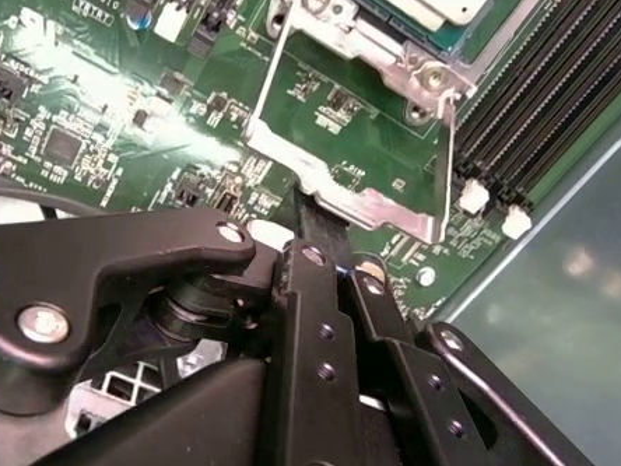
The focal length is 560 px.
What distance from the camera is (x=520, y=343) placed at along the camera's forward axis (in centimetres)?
19.7

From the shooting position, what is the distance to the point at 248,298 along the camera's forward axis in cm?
11.4

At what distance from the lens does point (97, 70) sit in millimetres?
178

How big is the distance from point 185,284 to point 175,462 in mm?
48

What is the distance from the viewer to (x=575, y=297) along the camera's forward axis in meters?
0.186

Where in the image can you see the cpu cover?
(383, 205)

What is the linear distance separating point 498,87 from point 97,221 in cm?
14.8

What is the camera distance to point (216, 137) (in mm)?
193

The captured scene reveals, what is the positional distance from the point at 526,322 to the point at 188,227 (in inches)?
5.48

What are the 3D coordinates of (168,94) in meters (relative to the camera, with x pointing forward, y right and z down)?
(0.184, -0.048, -0.046)

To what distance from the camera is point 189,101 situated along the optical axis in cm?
18.6

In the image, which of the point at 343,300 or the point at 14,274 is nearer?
the point at 14,274

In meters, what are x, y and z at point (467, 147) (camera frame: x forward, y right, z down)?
(0.200, 0.055, -0.030)

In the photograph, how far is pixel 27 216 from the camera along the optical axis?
21.5 cm

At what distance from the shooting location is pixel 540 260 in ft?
0.680

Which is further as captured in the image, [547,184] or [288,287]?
[547,184]

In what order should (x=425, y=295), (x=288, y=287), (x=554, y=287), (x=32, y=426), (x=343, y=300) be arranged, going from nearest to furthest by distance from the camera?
(x=32, y=426) < (x=288, y=287) < (x=343, y=300) < (x=554, y=287) < (x=425, y=295)

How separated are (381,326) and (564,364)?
9.5 centimetres
